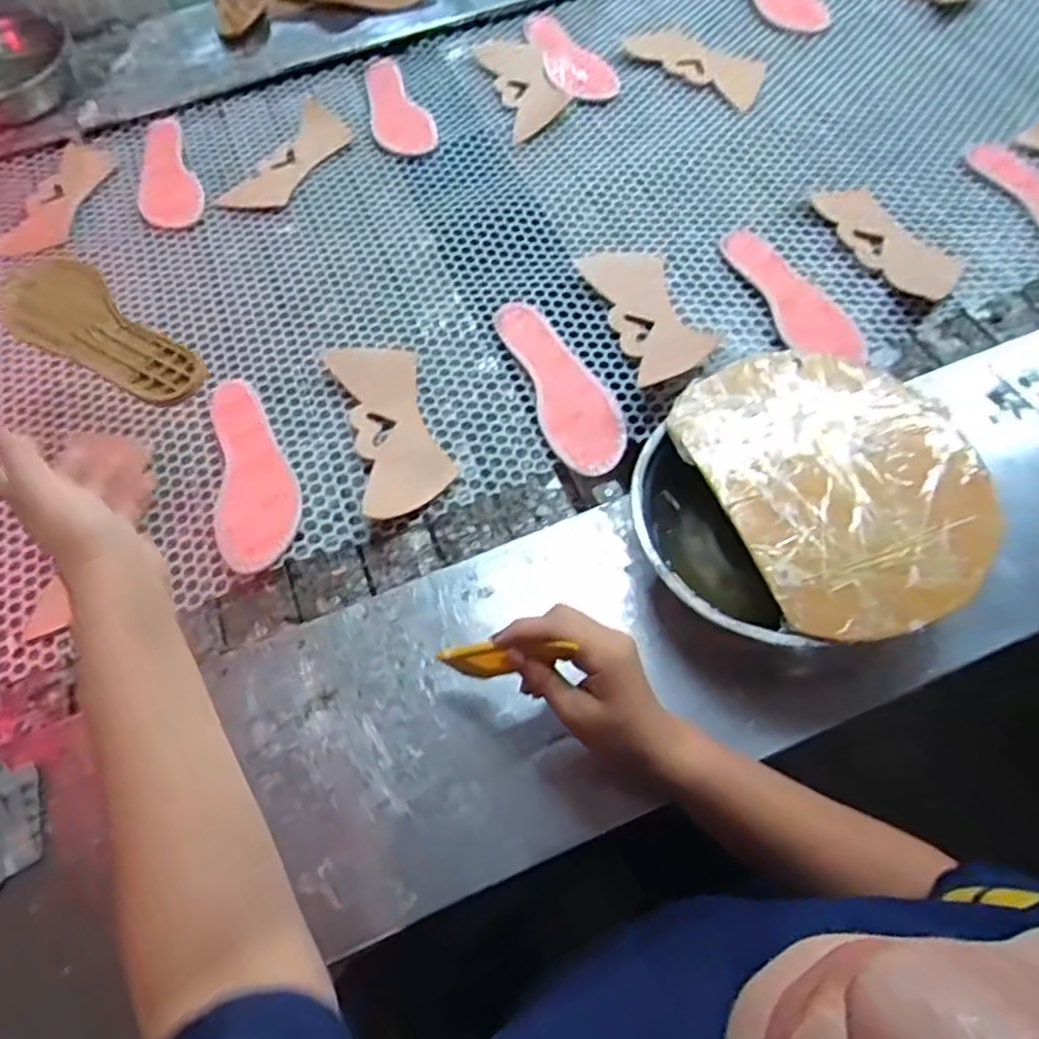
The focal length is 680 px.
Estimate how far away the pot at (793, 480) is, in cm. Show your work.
Endpoints: (631, 508), (1001, 508)
Physical size ≈ 29.6 cm
Size in pixels = 1001 − 631 = 370 px
Distance = focal length × physical size ÷ size in pixels = 680 × 29.6 ÷ 370 = 54.4 cm
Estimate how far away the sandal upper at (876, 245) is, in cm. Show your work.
Endpoints: (817, 192), (951, 293)
Physical size ≈ 18.5 cm
Size in pixels = √((951 − 817)² + (293 − 192)²) = 168 px
Distance = focal length × physical size ÷ size in pixels = 680 × 18.5 ÷ 168 = 74.9 cm
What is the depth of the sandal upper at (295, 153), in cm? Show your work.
Endpoints: (323, 103), (228, 209)
Physical size ≈ 19.0 cm
Size in pixels = √((323 − 228)² + (209 − 103)²) = 142 px
Distance = focal length × physical size ÷ size in pixels = 680 × 19.0 ÷ 142 = 91.0 cm
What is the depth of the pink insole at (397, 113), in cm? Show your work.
Endpoints: (370, 63), (430, 153)
Physical size ≈ 15.0 cm
Size in pixels = √((430 − 370)² + (153 − 63)²) = 108 px
Distance = focal length × physical size ÷ size in pixels = 680 × 15.0 ÷ 108 = 94.4 cm
